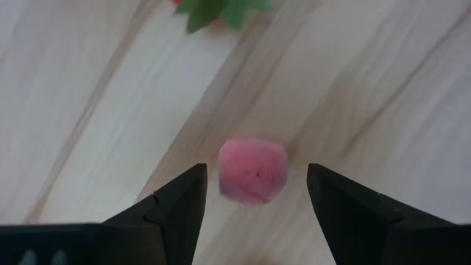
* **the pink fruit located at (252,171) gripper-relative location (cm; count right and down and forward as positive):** [-0.3, -0.6, -0.5]
